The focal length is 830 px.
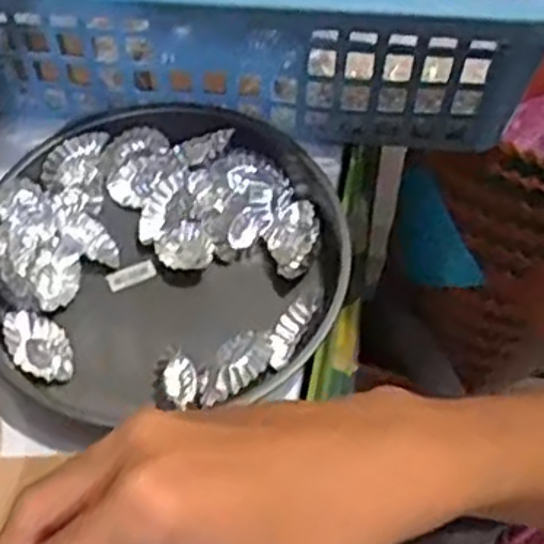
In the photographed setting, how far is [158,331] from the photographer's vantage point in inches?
19.27

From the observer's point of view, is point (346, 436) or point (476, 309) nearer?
point (346, 436)

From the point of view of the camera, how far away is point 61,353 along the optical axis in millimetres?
467

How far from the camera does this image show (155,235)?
20.00 inches

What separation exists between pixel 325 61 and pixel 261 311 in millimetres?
157

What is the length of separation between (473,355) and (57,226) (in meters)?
0.404

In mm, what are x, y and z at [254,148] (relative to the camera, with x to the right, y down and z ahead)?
(-11, -78, 520)

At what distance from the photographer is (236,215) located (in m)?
0.504

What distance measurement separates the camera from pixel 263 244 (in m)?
0.501

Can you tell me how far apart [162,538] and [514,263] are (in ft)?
1.493

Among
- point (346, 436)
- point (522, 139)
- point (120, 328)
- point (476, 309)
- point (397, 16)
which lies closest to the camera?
point (346, 436)

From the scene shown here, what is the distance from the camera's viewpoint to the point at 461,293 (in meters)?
0.691

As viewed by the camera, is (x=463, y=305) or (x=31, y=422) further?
(x=463, y=305)

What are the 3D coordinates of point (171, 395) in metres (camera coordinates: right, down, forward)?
(-0.054, 0.066, 0.451)

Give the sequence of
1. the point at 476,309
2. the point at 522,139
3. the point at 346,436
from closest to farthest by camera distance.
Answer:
the point at 346,436 → the point at 476,309 → the point at 522,139

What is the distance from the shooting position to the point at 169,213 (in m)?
0.512

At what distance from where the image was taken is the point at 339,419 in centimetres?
29.2

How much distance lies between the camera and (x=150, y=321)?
1.616ft

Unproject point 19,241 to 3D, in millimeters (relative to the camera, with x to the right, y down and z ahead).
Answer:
(-154, -18, 495)

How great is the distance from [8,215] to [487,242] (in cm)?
35.7

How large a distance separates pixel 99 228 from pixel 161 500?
0.292m

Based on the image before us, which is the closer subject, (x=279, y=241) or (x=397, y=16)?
(x=397, y=16)
